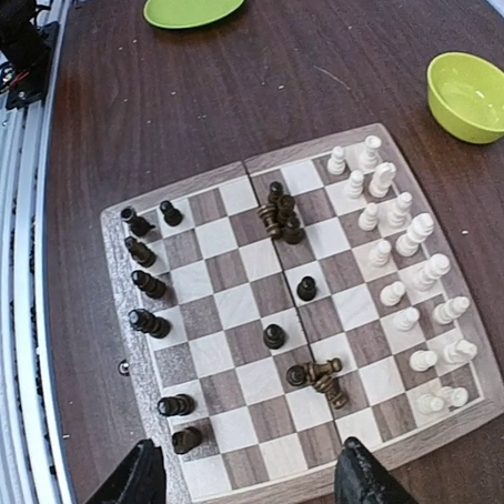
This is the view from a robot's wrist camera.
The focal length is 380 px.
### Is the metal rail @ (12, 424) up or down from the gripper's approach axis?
down

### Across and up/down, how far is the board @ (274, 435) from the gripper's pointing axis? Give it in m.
0.022 meters to the right, 0.137 meters down

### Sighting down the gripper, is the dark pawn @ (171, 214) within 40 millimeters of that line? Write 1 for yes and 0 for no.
0

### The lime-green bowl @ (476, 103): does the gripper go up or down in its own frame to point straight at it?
up

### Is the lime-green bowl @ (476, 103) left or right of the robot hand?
right

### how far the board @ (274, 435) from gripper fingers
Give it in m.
approx. 0.184 meters

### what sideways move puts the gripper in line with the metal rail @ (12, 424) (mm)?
230 millimeters to the left

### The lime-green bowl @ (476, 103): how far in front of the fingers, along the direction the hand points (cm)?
approx. 32.8 centimeters

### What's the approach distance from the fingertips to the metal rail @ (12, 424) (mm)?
approx. 145 millimeters

